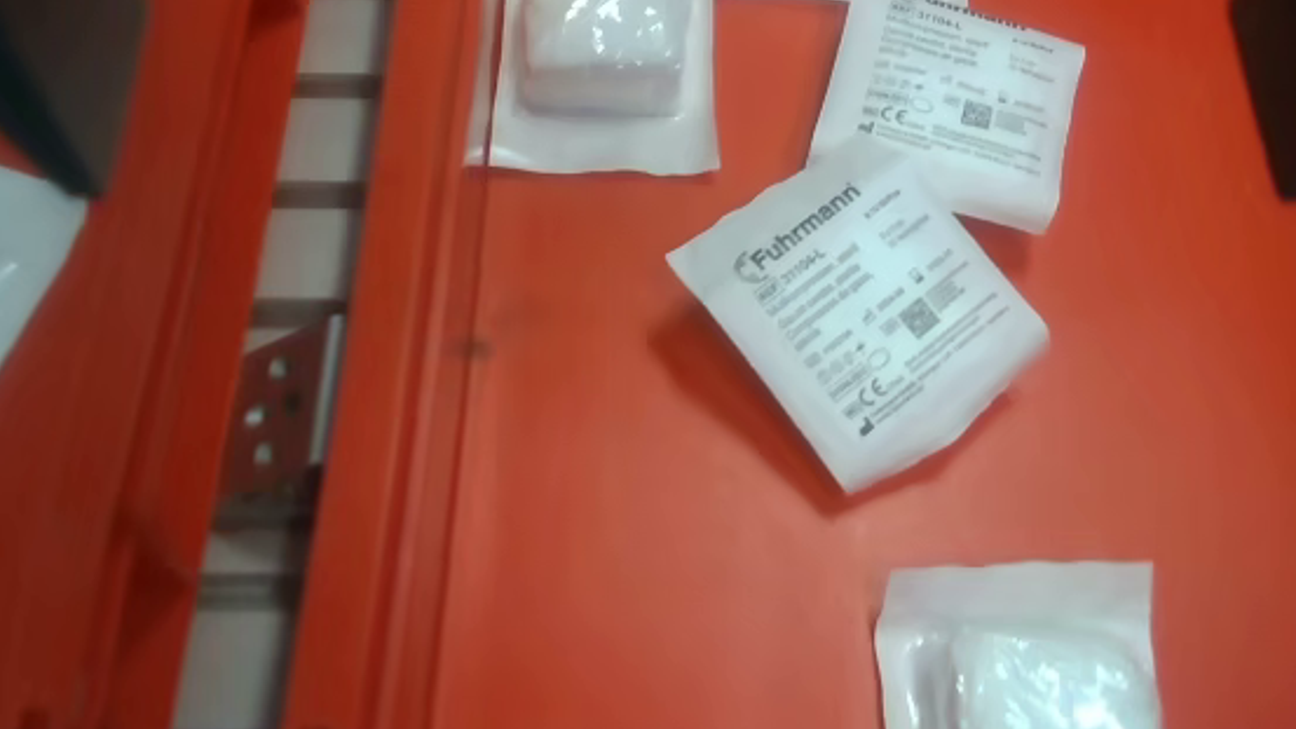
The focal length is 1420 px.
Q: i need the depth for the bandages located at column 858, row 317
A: 38.4 centimetres
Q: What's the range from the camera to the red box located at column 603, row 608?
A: 37.6 centimetres
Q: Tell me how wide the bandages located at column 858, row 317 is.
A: 7.0 centimetres
